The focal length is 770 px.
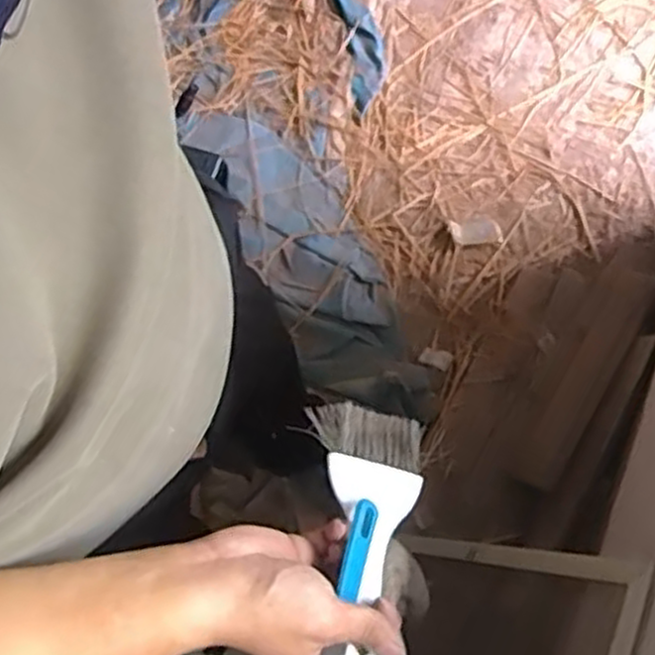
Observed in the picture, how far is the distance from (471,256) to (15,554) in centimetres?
125.5

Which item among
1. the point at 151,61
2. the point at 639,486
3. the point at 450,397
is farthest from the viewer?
the point at 450,397

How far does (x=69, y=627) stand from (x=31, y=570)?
44 millimetres

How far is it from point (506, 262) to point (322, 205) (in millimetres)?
405

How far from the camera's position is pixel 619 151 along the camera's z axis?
1.647 meters

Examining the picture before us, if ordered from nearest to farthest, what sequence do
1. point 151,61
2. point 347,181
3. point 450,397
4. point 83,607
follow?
point 151,61 < point 83,607 < point 450,397 < point 347,181

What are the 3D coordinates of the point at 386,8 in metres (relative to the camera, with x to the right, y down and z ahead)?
(0.148, -0.785, 1.865)

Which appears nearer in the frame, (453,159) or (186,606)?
(186,606)

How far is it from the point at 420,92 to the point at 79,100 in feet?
5.108

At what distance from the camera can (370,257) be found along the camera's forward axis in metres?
1.580

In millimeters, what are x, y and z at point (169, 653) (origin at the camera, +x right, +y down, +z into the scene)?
(-87, 180, 438)

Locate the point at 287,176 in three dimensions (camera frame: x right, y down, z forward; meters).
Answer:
(-0.084, -0.330, 1.679)

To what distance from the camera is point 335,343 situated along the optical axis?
4.871ft

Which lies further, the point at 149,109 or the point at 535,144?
the point at 535,144

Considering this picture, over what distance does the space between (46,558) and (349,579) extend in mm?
181

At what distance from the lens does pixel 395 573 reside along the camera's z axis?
1.729 feet

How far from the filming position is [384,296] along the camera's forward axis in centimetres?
153.7

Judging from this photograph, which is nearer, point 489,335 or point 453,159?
point 489,335

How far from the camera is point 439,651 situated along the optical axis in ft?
4.153

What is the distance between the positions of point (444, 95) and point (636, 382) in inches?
31.82

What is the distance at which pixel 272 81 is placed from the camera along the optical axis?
1788 mm

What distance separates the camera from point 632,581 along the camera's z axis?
76.6 cm

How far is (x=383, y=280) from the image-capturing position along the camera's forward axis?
1.554 metres
